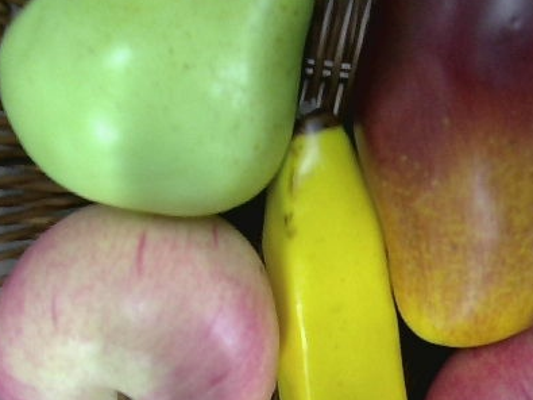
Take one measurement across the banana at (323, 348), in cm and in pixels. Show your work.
Physical size ≈ 3.1 cm
Edge pixels: (281, 356), (398, 334)
Size in the image = √((398 − 281)² + (356 − 334)²) = 119 px
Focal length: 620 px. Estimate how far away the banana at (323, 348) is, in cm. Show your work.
Depth = focal length × physical size ÷ size in the image = 620 × 3.1 ÷ 119 = 16.2 cm
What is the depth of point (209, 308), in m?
0.14
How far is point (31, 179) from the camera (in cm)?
19.3
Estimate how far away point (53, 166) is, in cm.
14.5
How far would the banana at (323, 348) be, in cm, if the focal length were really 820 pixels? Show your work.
Depth = focal length × physical size ÷ size in the image = 820 × 3.1 ÷ 119 = 21.4 cm
